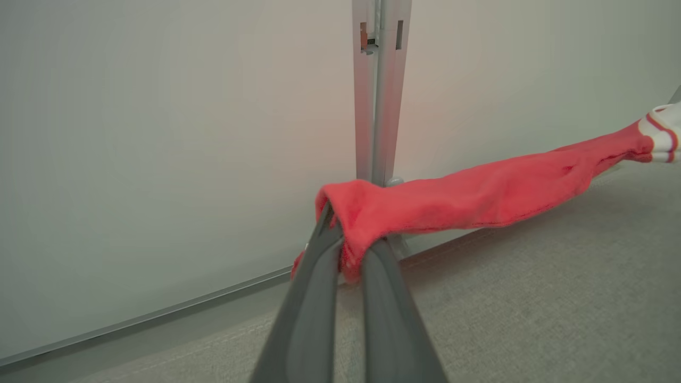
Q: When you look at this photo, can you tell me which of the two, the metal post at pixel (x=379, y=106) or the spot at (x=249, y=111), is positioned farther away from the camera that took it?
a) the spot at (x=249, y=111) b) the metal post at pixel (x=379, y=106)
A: b
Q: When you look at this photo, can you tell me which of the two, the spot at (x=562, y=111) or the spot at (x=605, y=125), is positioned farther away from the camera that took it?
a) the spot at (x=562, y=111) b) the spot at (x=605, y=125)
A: b
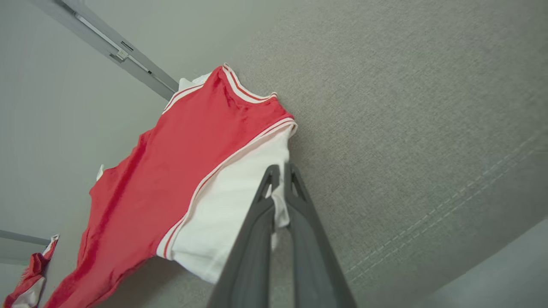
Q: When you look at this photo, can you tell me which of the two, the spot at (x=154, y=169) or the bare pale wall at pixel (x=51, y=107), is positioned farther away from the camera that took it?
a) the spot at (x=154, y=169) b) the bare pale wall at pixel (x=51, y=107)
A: b
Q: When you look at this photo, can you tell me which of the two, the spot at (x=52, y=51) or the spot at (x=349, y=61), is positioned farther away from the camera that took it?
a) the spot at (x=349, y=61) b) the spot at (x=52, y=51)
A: b
